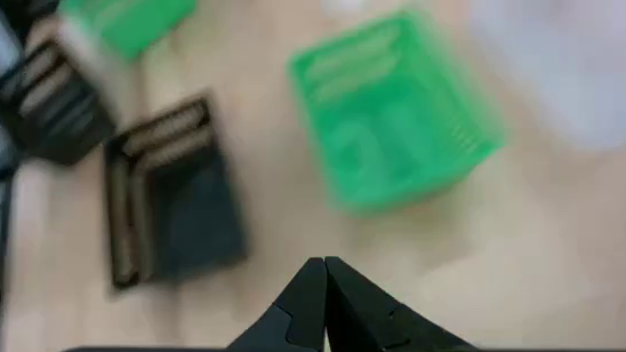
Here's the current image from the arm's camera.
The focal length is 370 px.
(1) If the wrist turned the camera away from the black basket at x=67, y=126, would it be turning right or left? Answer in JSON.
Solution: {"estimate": "right"}
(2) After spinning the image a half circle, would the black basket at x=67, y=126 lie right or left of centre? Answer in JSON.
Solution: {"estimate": "right"}
